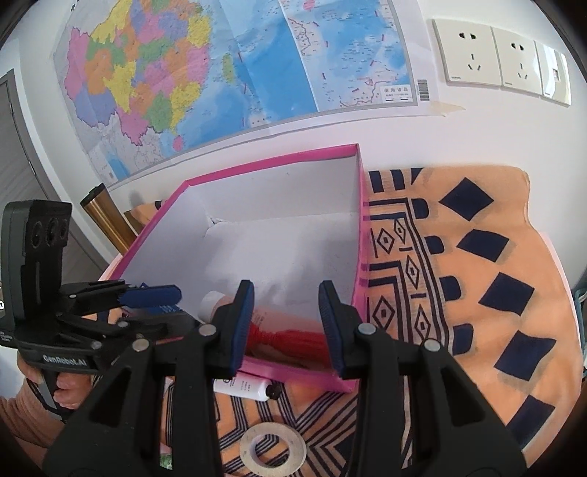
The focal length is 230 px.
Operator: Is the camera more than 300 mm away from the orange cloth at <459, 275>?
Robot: Nope
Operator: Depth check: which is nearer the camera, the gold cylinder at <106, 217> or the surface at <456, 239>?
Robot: The surface at <456, 239>
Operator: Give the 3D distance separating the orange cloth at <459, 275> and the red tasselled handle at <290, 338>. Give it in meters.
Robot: 0.193 m
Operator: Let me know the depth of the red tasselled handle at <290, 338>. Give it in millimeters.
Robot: 176 mm
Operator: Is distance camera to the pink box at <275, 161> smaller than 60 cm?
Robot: Yep
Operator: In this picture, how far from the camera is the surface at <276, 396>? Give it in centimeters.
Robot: 16.2 cm
